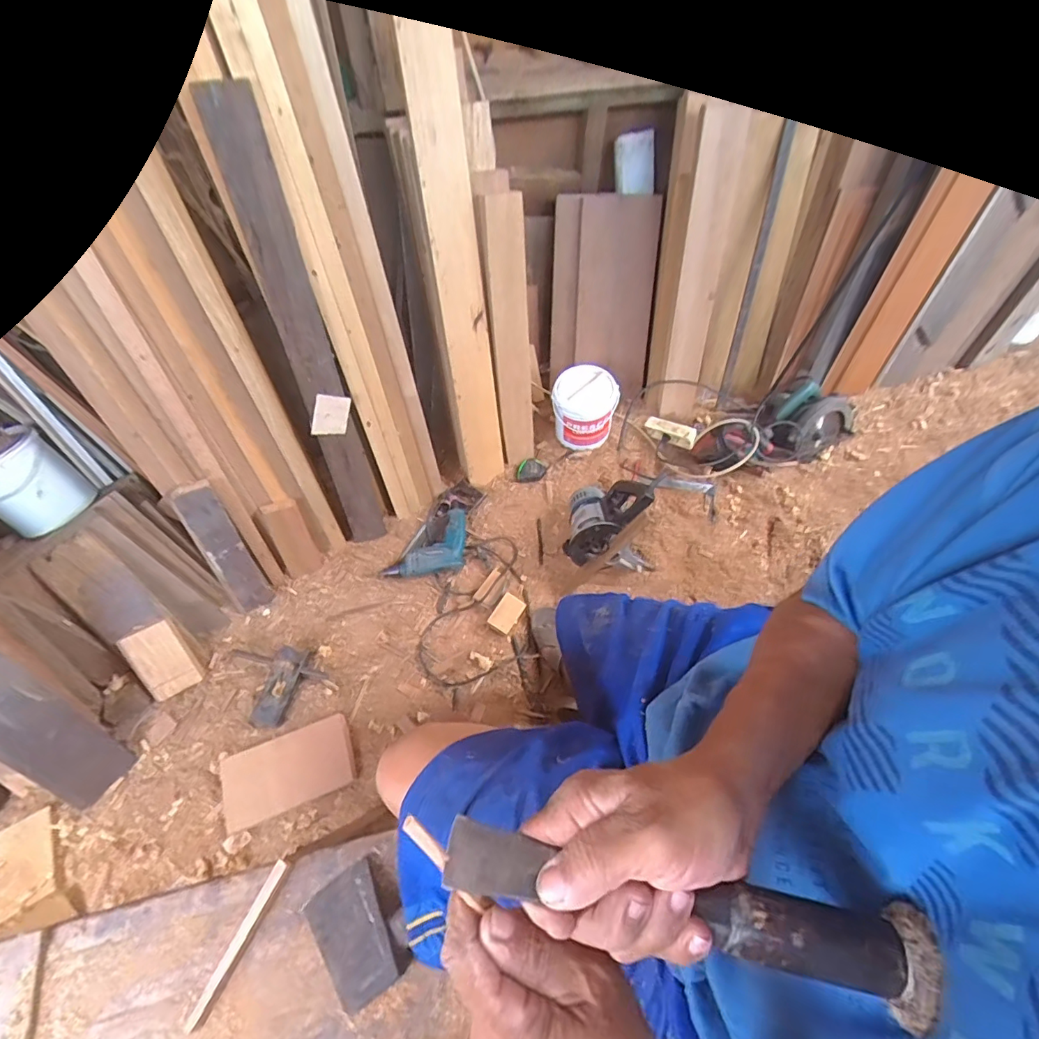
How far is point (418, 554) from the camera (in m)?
1.28
